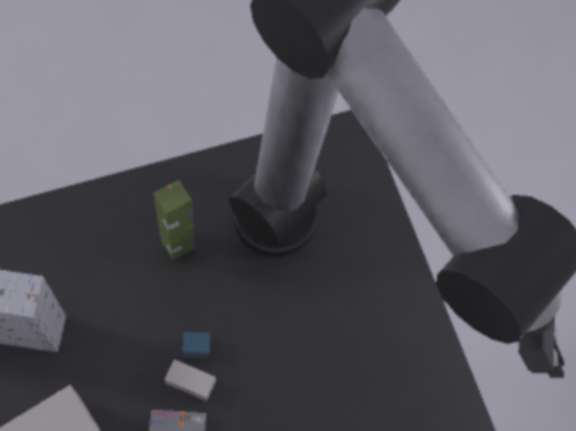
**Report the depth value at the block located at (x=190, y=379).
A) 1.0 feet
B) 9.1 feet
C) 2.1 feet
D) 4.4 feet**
D)

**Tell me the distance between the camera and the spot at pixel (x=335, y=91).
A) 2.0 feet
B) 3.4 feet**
B)

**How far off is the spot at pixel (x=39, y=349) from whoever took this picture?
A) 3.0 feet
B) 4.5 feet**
B)

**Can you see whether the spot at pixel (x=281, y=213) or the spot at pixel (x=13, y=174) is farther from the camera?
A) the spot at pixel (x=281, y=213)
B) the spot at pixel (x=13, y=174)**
B)

